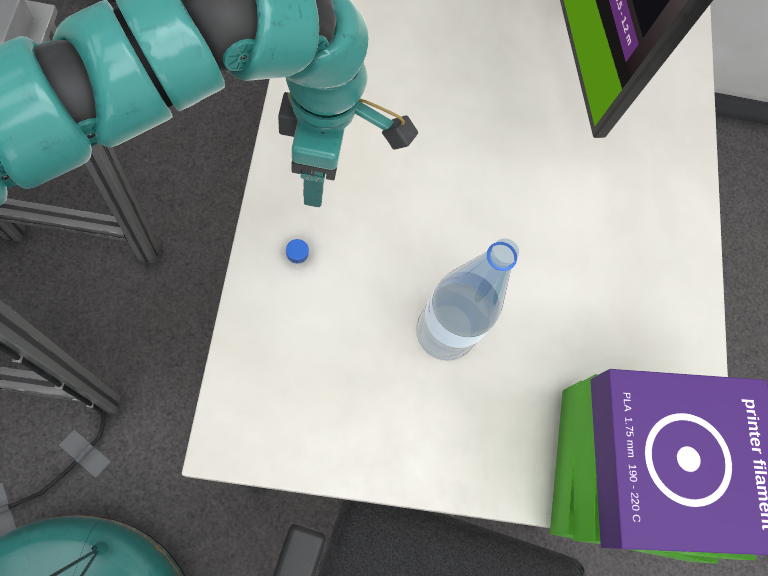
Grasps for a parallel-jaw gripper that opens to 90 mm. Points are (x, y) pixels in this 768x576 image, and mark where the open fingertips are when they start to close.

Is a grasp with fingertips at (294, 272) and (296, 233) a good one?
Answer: Yes

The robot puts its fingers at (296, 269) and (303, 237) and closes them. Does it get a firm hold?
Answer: Yes

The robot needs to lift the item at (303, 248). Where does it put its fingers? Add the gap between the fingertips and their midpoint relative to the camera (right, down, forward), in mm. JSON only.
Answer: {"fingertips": [[279, 252], [315, 253]], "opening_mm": 54, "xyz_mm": [-134, -54, 1071]}

